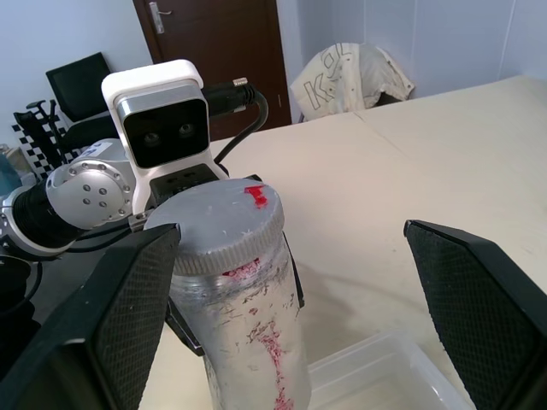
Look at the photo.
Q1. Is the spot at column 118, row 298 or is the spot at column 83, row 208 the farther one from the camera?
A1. The spot at column 83, row 208.

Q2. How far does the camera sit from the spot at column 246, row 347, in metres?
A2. About 0.123 meters.

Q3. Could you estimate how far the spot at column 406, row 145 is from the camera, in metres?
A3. About 0.580 meters.

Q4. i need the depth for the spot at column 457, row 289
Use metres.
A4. About 0.076 meters.

